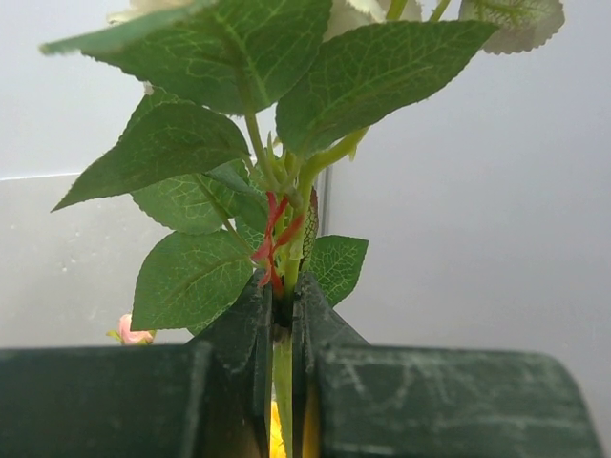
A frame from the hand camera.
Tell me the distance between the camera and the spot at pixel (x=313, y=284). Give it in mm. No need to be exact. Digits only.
126
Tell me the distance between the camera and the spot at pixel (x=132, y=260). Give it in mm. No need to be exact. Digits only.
581
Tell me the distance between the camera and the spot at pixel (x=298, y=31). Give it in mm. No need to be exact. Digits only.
85
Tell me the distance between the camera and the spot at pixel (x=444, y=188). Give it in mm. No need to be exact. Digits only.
640
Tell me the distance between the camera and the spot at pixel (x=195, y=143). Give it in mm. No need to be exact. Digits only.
99
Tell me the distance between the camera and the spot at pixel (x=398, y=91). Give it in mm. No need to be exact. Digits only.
97
